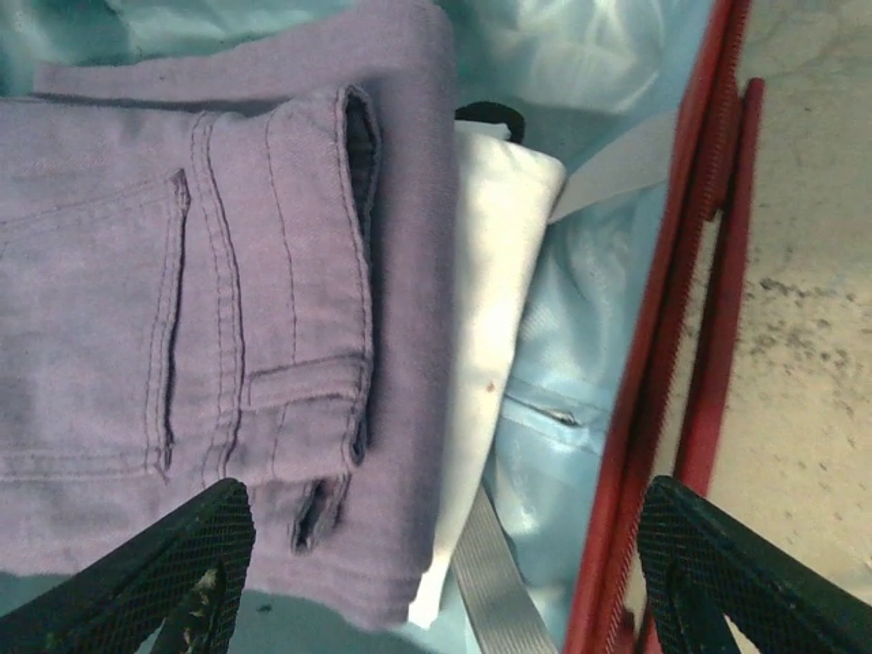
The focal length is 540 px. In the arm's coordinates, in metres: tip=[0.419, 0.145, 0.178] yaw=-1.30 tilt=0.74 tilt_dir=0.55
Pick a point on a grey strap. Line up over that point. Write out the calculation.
Grey strap: pixel (491, 574)
Where the gripper would land: (522, 470)
Offset right in the image ≈ -0.013 m
Offset up in the image ≈ -0.038 m
Image right, in the arm's axes = (cos(yaw), sin(yaw)) = (cos(-1.30), sin(-1.30)) = (0.267, -0.964)
Image up, in the arm's axes = (-sin(yaw), cos(yaw)) = (0.964, 0.267)
Move = offset right × image right + offset up × image up = -0.013 × (0.267, -0.964) + (-0.038) × (0.964, 0.267) = (-0.040, 0.002) m
New position = tip + move = (0.419, 0.145) + (-0.040, 0.002) = (0.379, 0.147) m
Distance to move = √((-0.040)² + 0.002²) = 0.040 m
Lined up already (within 0.02 m)? 0.040 ≥ 0.02, so no
